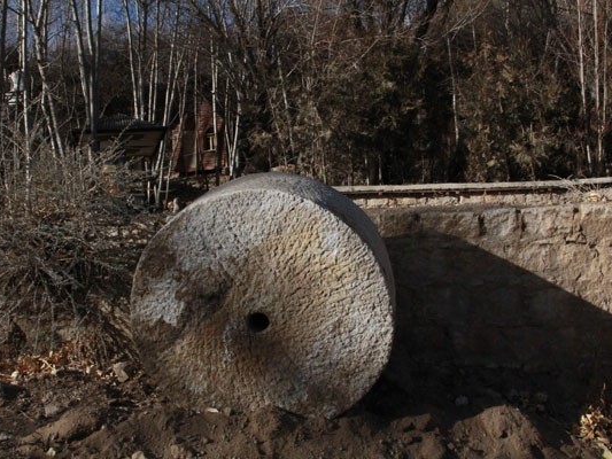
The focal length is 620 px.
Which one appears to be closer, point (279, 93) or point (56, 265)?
point (56, 265)

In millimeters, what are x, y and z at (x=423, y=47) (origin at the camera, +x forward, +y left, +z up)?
(8739, -1641, 2550)

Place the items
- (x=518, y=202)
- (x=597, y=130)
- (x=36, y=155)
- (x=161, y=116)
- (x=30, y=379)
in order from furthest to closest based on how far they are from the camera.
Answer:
(x=161, y=116) → (x=597, y=130) → (x=518, y=202) → (x=36, y=155) → (x=30, y=379)

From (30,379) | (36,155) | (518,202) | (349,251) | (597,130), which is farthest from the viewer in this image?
(597,130)

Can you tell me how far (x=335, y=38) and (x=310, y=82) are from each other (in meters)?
0.77

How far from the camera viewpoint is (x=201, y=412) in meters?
2.86

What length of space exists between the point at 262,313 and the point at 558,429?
1.72m

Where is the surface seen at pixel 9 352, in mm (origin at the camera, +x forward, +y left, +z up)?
(3821, 1818, -758)

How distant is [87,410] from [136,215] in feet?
4.67

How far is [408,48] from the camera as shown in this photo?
8.32m

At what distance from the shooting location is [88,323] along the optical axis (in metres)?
3.71

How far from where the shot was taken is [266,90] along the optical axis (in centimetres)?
849

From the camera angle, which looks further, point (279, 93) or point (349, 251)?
point (279, 93)

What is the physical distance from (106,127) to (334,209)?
13.4ft

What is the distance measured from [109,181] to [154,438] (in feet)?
5.85

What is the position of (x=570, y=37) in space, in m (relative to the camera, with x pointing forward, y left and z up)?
(8.24, -3.49, 2.54)

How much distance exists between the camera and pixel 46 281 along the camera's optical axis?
357cm

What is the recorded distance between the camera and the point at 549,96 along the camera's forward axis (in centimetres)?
767

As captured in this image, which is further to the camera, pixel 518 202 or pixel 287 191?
pixel 518 202

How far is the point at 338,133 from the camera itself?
25.5 feet

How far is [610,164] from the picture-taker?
8.25 meters

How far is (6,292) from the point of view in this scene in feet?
12.1

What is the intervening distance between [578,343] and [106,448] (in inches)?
112
